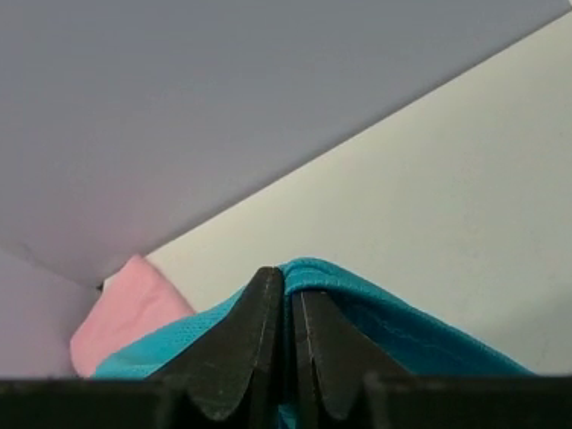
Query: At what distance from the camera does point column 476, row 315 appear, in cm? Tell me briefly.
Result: The distance between the lens and point column 476, row 315 is 64.3 cm.
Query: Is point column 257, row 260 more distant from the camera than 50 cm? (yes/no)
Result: Yes
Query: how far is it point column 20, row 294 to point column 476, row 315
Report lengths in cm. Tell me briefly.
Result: From point column 20, row 294 to point column 476, row 315 it is 76.0 cm.
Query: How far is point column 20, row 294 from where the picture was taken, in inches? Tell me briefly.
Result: From where the picture was taken, point column 20, row 294 is about 40.3 in away.
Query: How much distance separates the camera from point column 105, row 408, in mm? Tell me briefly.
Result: Looking through the camera, point column 105, row 408 is about 34 mm away.
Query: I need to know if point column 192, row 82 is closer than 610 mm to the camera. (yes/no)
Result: No
